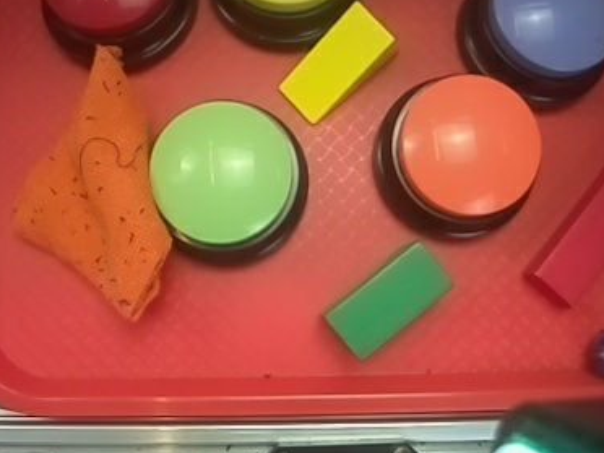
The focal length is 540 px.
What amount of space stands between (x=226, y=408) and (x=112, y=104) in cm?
16.0

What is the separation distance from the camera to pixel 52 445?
0.869 feet

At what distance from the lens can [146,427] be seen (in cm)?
26.6

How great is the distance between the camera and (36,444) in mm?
265

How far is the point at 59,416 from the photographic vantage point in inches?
10.37

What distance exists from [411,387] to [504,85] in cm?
17.1

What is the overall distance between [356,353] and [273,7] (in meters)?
0.183

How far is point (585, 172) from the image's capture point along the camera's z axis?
1.008ft

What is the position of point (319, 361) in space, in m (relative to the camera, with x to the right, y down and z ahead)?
(0.009, 0.072, 0.284)

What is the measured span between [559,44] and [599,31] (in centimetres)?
2.4

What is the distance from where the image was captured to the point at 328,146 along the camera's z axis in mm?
304

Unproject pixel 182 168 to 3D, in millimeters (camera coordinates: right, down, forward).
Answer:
(-58, -29, 265)

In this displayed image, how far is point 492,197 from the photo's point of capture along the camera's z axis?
10.59 inches

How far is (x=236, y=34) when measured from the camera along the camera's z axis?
311mm

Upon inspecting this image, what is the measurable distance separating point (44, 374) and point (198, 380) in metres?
0.084

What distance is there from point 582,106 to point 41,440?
35.4 cm

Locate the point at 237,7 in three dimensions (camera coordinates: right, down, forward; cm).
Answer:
(-3.4, -11.7, 29.8)

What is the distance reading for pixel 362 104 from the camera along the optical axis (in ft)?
1.013
